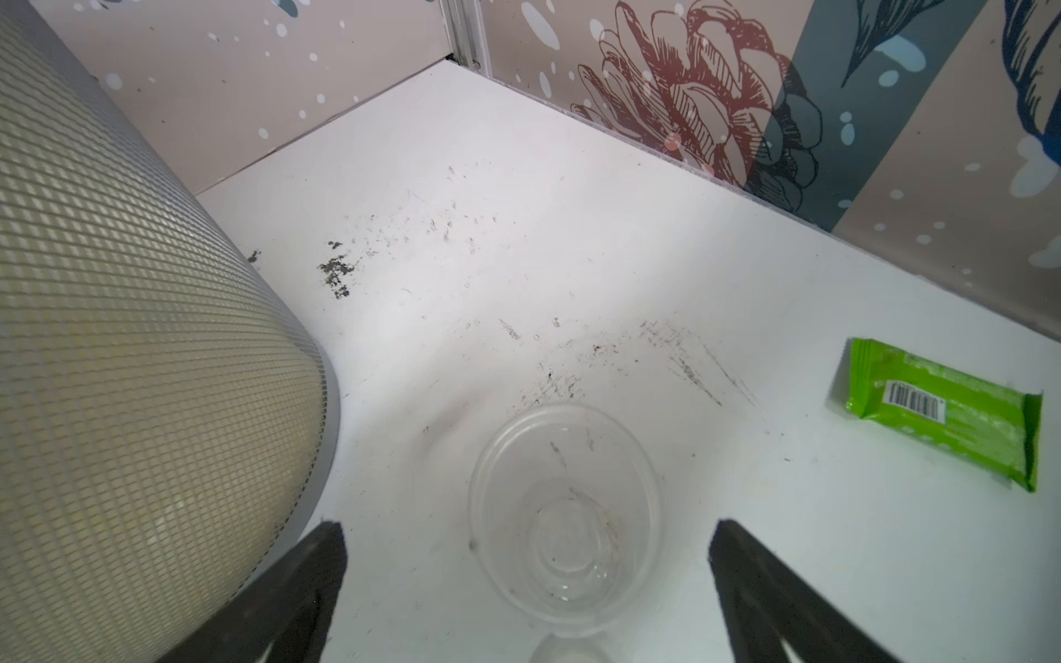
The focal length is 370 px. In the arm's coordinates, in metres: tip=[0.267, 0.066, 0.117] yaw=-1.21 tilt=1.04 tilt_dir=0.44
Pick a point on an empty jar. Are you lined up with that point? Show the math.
Empty jar: at (565, 506)
Going straight down, the gripper lands at: (559, 562)
Gap right in the image ≈ 0.004 m
Gap up in the image ≈ 0.025 m
Image right, in the arm's axes = (cos(yaw), sin(yaw)) = (cos(-1.21), sin(-1.21)) = (0.353, -0.936)
Image up, in the arm's axes = (-sin(yaw), cos(yaw)) = (0.936, 0.353)
Move = gap right × image right + gap up × image up = 0.004 × (0.353, -0.936) + 0.025 × (0.936, 0.353) = (0.025, 0.005) m
Goal = tip + move = (0.267, 0.066) + (0.025, 0.005) = (0.292, 0.071) m
Length of the move = √(0.025² + 0.005²) = 0.025 m
Lined up (within 0.02 m)? 0.025 ≥ 0.02, so no
